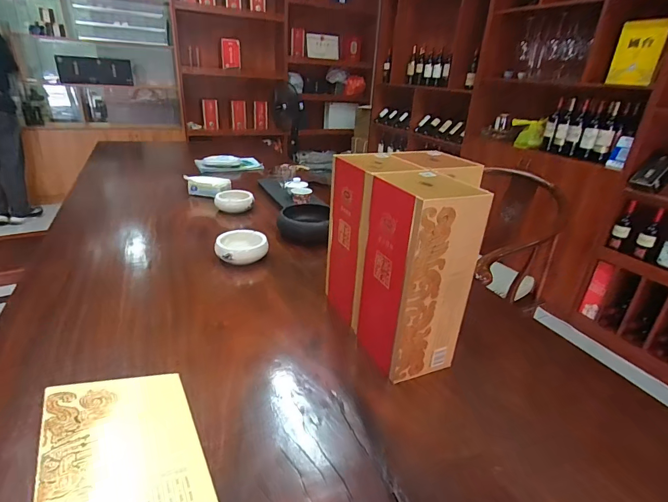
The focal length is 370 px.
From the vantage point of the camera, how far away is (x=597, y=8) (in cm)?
181.9

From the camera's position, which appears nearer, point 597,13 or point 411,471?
point 411,471

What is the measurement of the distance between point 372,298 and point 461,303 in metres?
0.14

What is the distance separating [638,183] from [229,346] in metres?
2.39

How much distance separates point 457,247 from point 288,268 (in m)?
0.52

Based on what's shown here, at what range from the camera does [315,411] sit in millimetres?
530

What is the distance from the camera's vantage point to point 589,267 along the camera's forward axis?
2.26 m

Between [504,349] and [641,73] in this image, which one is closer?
[504,349]

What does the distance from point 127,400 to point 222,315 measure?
37.7 centimetres

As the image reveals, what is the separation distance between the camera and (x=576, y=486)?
459 millimetres

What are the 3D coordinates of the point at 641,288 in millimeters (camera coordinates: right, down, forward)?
(1865, 229, 2260)

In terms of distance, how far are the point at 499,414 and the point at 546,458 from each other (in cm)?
7.8

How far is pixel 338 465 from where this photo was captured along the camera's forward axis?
0.46 m

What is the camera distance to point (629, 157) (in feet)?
6.37

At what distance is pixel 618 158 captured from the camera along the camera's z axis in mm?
2045

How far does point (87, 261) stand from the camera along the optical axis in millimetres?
894

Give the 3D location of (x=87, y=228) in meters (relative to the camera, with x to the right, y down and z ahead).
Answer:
(-0.688, -0.063, 1.039)

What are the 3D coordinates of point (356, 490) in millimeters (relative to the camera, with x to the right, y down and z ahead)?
(27, 281, 438)

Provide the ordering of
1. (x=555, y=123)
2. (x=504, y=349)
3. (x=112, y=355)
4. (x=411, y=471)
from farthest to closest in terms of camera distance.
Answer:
1. (x=555, y=123)
2. (x=504, y=349)
3. (x=112, y=355)
4. (x=411, y=471)

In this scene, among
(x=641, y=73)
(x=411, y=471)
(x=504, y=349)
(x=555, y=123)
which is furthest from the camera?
(x=555, y=123)

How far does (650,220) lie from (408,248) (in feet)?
6.80

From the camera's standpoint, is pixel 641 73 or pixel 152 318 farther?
pixel 641 73

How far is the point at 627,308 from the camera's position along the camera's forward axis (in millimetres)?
2243
